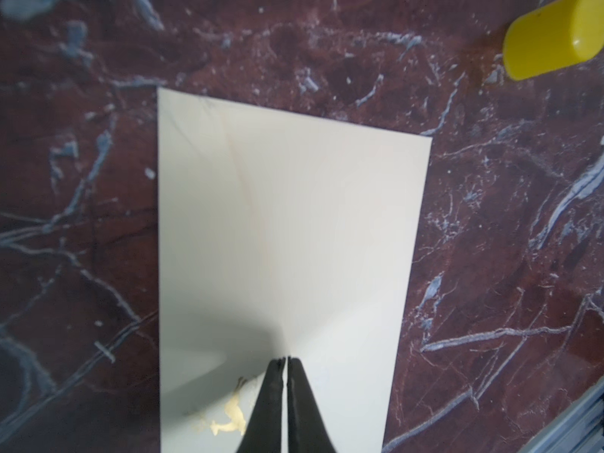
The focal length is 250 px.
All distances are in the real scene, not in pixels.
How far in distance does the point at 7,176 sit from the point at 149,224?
0.037 m

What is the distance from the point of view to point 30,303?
0.071 metres

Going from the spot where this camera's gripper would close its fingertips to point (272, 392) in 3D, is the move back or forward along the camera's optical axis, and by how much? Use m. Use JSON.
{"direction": "back", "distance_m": 0.020}

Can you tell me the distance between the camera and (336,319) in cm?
11.4

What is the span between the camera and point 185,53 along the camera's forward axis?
76mm

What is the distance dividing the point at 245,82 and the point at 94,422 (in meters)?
0.122

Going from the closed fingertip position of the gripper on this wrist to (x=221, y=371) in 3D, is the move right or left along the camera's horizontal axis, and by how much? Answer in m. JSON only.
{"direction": "left", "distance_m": 0.025}

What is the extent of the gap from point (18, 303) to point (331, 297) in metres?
0.106

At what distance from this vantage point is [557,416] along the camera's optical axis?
22.2 cm

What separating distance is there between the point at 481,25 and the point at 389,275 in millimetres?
112

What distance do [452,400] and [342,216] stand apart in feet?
0.455

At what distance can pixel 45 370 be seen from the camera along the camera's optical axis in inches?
2.95

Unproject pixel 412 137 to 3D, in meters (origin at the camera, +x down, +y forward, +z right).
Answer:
(-0.036, 0.114, 0.047)

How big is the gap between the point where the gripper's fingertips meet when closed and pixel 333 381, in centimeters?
3.8

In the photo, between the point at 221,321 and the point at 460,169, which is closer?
the point at 221,321

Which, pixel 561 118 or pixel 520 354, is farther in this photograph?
pixel 520 354

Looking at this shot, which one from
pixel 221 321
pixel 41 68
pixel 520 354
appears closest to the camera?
pixel 41 68

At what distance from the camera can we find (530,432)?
0.209 meters

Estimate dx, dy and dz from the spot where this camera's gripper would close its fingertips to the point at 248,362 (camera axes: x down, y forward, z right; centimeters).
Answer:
(0.1, 0.6, -1.5)

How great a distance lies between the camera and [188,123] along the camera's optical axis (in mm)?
79

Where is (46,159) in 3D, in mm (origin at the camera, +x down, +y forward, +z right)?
(-18, 67, -72)

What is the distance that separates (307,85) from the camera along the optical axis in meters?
0.092

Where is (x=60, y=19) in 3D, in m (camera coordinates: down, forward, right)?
(-0.052, 0.063, -0.065)

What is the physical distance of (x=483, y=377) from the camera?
0.171 meters

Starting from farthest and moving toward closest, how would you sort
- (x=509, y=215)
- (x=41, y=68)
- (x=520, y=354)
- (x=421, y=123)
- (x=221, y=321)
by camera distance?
(x=520, y=354) > (x=509, y=215) > (x=421, y=123) > (x=221, y=321) > (x=41, y=68)

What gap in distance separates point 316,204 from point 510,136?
114 mm

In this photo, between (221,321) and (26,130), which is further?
(221,321)
